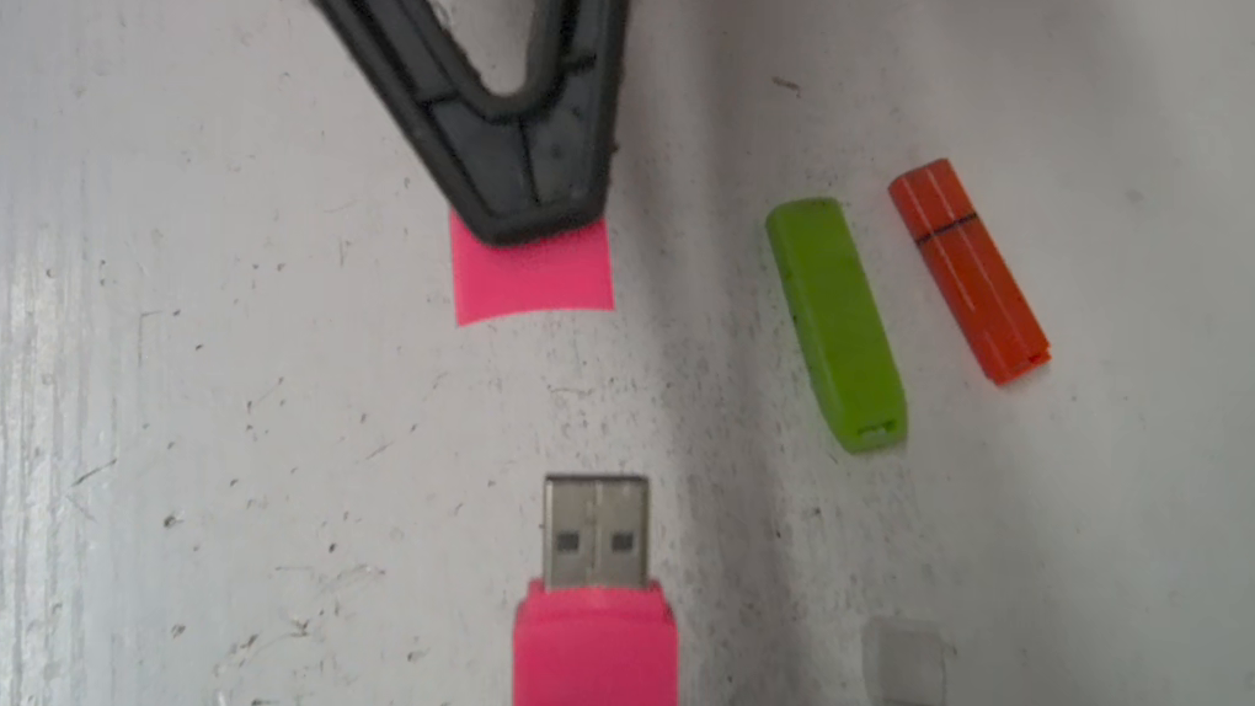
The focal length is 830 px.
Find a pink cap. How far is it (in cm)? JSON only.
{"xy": [533, 279], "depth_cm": 9.5}
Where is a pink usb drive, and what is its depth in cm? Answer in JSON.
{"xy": [594, 675], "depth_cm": 9.1}
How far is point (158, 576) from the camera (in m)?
0.163
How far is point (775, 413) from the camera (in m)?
0.197
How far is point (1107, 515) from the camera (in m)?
0.206
